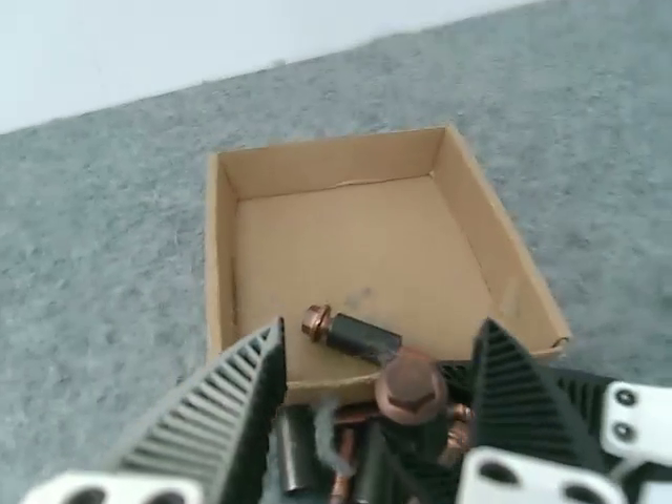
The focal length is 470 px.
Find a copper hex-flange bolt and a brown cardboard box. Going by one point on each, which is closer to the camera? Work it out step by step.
Copper hex-flange bolt: at (412, 394), depth ≈ 13.3 cm
Brown cardboard box: at (385, 228), depth ≈ 30.1 cm
Depths: 13.3 < 30.1
Closer: copper hex-flange bolt
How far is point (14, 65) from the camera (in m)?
0.373
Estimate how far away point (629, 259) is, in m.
0.268
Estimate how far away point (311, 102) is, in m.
0.403
